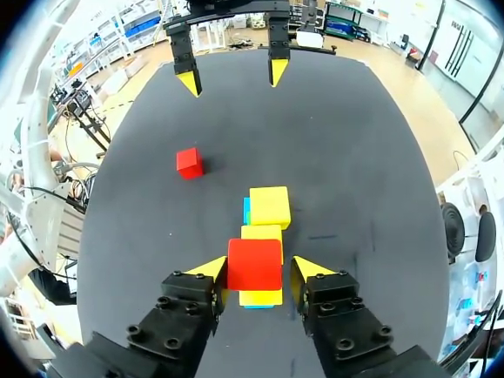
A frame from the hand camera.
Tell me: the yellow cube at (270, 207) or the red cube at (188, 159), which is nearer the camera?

yellow cube

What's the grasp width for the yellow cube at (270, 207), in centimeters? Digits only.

2.9

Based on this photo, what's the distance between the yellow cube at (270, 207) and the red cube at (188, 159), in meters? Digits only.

0.152

